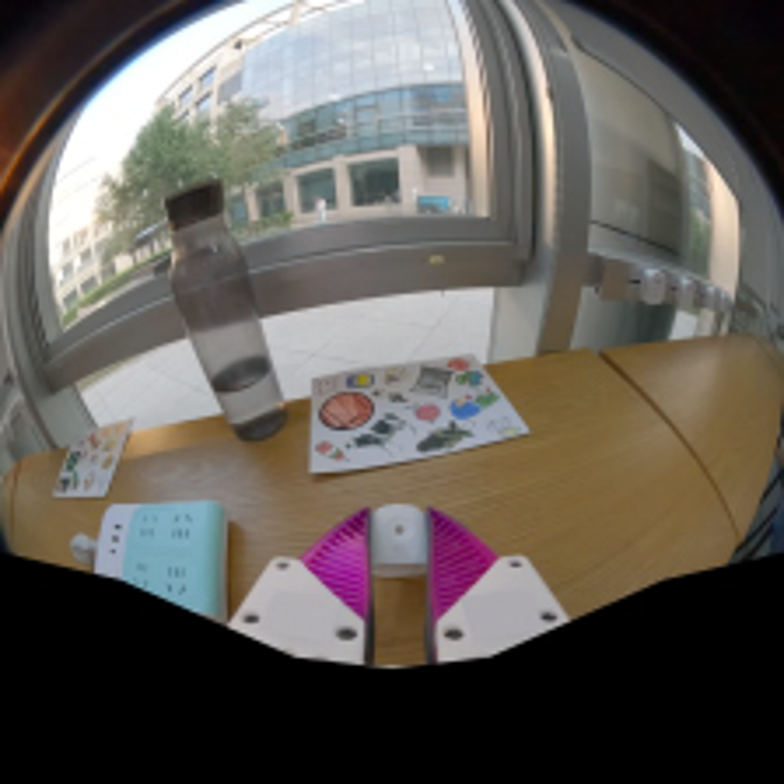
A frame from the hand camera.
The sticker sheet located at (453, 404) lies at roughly 321 mm from the camera.
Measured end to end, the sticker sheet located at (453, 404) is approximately 210 mm.
